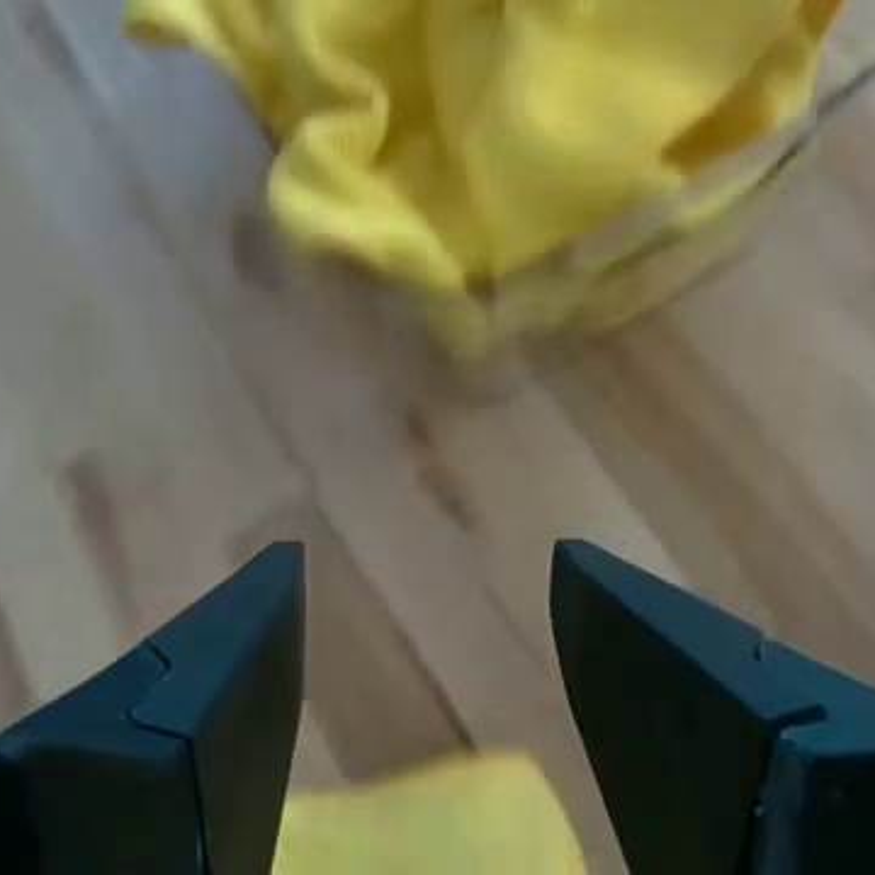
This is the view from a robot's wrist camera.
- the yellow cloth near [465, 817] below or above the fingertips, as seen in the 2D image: below
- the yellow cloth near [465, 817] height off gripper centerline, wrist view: down: 13.8 centimetres
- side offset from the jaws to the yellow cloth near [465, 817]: right: 2.0 centimetres
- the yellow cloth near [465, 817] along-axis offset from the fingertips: 9.0 centimetres
